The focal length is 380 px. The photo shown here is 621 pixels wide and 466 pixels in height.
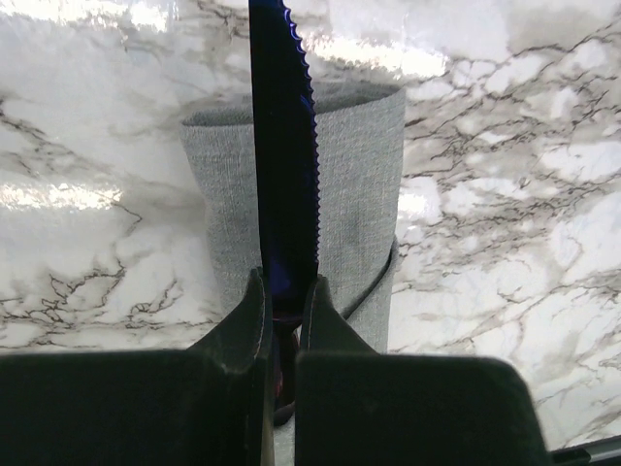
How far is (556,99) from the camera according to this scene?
20.5 cm

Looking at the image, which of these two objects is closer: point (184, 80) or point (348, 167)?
point (184, 80)

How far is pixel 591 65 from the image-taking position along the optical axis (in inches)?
7.96

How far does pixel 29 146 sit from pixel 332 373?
0.16 m

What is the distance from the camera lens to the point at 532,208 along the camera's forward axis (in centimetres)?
23.3

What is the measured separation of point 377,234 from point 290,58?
107 mm

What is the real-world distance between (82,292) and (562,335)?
33.4 centimetres

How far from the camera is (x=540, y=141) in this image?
0.21 meters

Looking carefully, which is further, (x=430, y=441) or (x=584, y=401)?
(x=584, y=401)

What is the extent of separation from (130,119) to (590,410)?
46.1cm

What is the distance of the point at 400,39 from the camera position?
0.17 m

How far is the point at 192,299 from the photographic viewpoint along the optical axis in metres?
0.19

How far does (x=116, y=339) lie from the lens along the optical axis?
18.9cm

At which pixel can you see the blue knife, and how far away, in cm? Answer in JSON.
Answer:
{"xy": [283, 146], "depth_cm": 10.8}

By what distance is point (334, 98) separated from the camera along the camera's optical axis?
170mm

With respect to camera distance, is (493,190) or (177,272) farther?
(493,190)

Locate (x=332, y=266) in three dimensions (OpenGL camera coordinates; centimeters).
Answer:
(0.9, -1.4, -18.2)

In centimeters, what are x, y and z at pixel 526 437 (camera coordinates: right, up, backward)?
(1.7, -1.5, -2.9)
